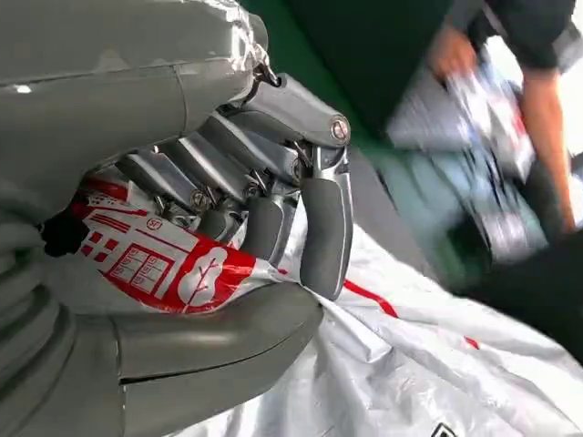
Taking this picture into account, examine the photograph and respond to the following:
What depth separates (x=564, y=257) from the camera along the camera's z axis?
168mm

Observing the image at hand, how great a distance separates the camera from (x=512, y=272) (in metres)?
0.19

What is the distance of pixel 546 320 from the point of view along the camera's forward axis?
0.17 metres

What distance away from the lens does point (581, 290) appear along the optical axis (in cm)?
16.3
